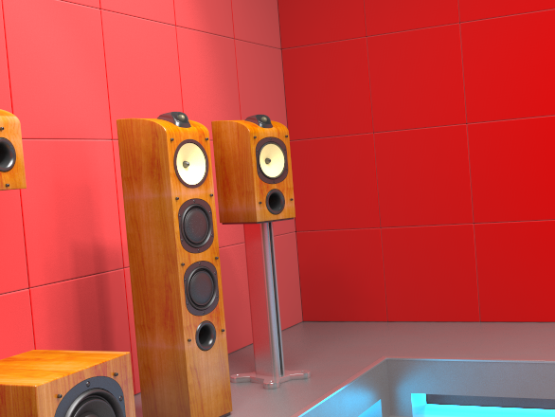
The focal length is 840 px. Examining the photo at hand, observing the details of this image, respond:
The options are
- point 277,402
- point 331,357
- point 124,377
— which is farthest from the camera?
point 331,357

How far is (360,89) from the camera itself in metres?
4.40

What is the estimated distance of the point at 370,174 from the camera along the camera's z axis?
14.4 ft

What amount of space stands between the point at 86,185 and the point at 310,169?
1.67 m

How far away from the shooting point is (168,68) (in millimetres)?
3643

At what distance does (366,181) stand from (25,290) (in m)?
2.08

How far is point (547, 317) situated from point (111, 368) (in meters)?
2.49

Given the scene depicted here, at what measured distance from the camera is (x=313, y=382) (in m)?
3.27

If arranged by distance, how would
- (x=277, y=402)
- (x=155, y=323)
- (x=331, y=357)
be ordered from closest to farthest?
(x=155, y=323) < (x=277, y=402) < (x=331, y=357)

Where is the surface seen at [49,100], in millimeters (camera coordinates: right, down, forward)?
(-795, -376, 3001)

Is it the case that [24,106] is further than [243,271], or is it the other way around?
[243,271]

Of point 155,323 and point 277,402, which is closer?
point 155,323

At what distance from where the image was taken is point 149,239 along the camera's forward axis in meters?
2.81

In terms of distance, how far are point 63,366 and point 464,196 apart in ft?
8.21

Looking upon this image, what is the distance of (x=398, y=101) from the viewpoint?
430cm

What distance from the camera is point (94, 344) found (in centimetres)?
313

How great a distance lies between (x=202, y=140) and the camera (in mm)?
2857

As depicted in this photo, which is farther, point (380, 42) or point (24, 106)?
point (380, 42)

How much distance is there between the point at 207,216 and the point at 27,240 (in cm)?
60

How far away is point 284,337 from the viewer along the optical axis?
13.9ft

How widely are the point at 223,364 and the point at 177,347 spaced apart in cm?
20

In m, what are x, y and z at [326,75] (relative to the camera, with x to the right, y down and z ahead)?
(0.26, -0.71, 4.48)

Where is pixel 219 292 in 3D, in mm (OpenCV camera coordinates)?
(-198, 287, 2893)
